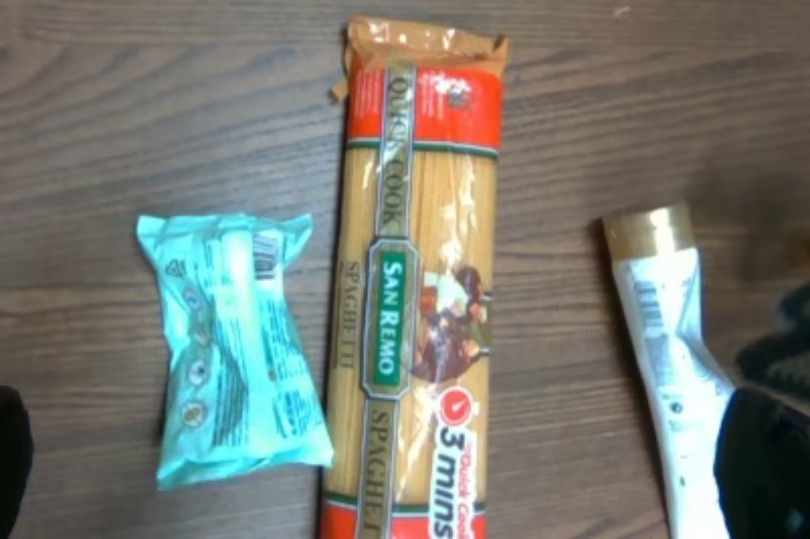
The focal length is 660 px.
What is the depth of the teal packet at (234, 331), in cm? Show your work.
Physical size ≈ 12.3 cm
Edges: (225, 216), (246, 473)
Apparent size = √((246 - 225)² + (473 - 216)²) = 258 px
Depth = focal length × physical size / apparent size = 660 × 12.3 / 258 = 31.5 cm
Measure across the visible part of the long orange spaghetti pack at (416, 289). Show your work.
Physical size ≈ 8.0 cm
Edges: (336, 286), (490, 292)
Apparent size = √((490 - 336)² + (292 - 286)²) = 154 px
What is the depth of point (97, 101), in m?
0.338
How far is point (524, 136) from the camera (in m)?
0.398
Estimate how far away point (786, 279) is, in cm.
43.5
